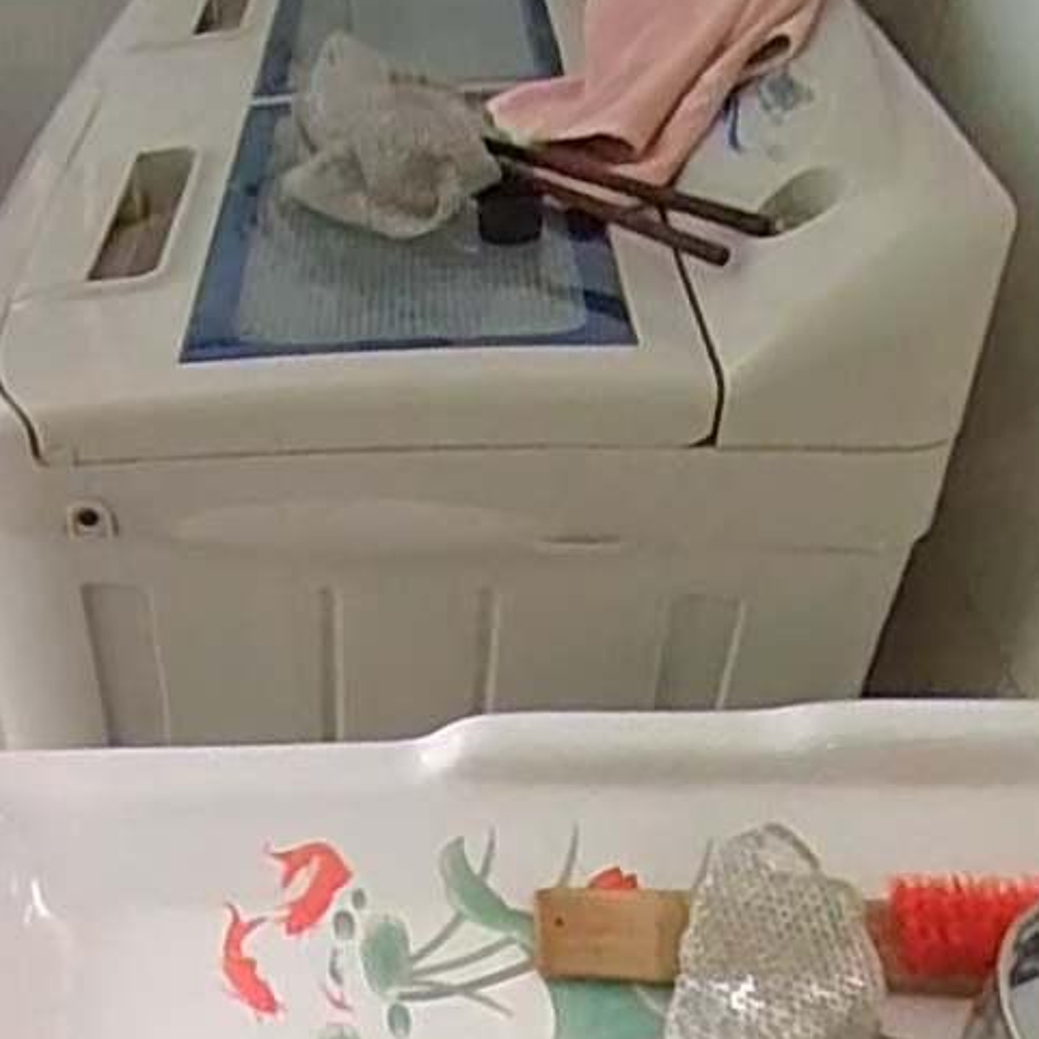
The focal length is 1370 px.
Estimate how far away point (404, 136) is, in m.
0.617
